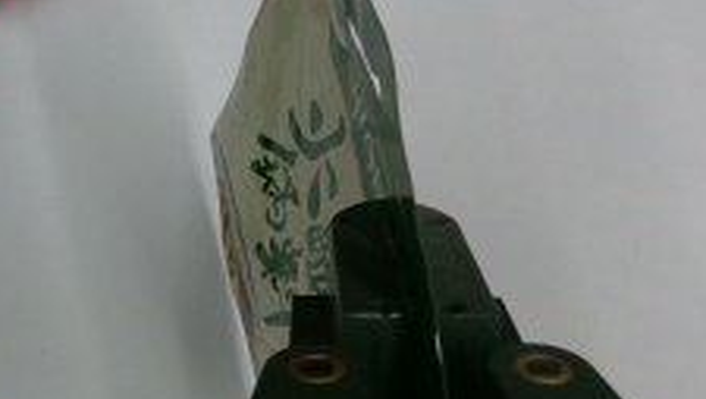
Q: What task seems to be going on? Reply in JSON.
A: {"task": "gripping a printed packet"}
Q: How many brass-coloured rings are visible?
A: Two.
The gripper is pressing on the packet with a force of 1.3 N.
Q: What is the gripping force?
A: The gripping force is 1.3 N.
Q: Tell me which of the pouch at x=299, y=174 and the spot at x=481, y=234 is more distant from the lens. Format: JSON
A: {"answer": "spot at x=481, y=234"}
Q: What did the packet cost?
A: Can't tell from the photo.
